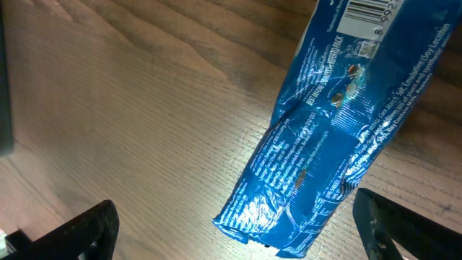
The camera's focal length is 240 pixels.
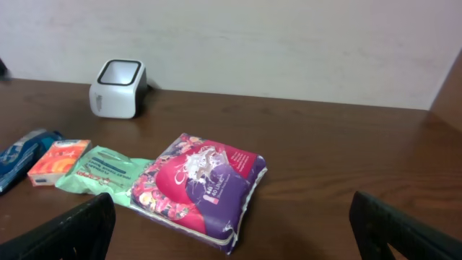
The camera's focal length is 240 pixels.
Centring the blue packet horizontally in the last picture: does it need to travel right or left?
Right
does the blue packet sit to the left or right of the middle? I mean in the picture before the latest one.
Right
